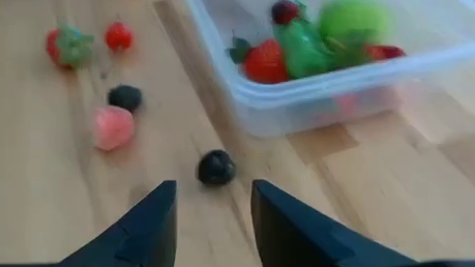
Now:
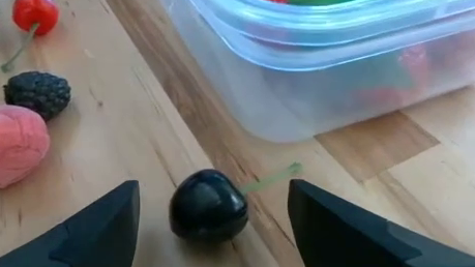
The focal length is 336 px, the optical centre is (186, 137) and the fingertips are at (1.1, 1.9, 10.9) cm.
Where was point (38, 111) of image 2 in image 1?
[129, 109]
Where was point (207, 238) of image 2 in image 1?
[214, 182]
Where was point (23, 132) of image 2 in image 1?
[122, 123]
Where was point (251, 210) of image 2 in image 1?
[238, 172]
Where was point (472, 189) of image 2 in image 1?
[367, 173]
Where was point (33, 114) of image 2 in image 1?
[127, 112]
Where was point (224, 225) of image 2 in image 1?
[222, 177]
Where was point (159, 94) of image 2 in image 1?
[195, 99]
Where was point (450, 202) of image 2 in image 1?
[352, 178]
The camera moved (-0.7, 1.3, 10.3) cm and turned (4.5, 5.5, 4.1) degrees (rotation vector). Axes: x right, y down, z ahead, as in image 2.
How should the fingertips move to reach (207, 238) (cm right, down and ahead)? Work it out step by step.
Same point in image 1: (214, 182)
Lens distortion: small
With the camera's turn undone = (214, 182) rotated by (-4.5, -5.5, -4.1) degrees = (186, 208)
Parallax in y = 208 - 238 = -30 px
Pixels from centre = 208 - 137 = 71 px
Depth = (focal length * move down - pixels from centre * move ahead) / parallax = (336 * 1.3 - 71 * 10.3) / (-30) = (436.8 - 731.3) / (-30) = -294.5 / (-30) = 9.8 cm
Right of the camera = (x - centre x) * depth / focal length = (207 - 186) * 9.8 / 336 = 0.6 cm
Down from the camera = (y - centre y) * depth / focal length = (238 - 137) * 9.8 / 336 = 2.9 cm
From the fingertips = (right, down, depth) - fingertips = (0.6, 2.9, 9.8) - (1.1, 1.9, 10.9) = (-0.5, 1.0, -1.1) cm
Between the fingers? yes
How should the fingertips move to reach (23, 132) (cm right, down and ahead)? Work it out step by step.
Same point in image 1: (122, 123)
Lens distortion: small
With the camera's turn undone = (122, 123) rotated by (-4.5, -5.5, -4.1) degrees = (88, 155)
Parallax in x = 88 - 23 = 65 px
Pixels from centre = 88 - 186 = -98 px
Depth = (focal length * move right - pixels from centre * move ahead) / parallax = (336 * (-0.7) - (-98) * 10.3) / 65 = (-235.2 - (-1009.4)) / 65 = 774.2 / 65 = 11.9 cm
Right of the camera = (x - centre x) * depth / focal length = (23 - 186) * 11.9 / 336 = -5.8 cm
Down from the camera = (y - centre y) * depth / focal length = (132 - 137) * 11.9 / 336 = -0.2 cm
From the fingertips = (right, down, depth) - fingertips = (-5.8, -0.2, 11.9) - (1.1, 1.9, 10.9) = (-6.9, -2.1, 1.0) cm
Between the fingers? no
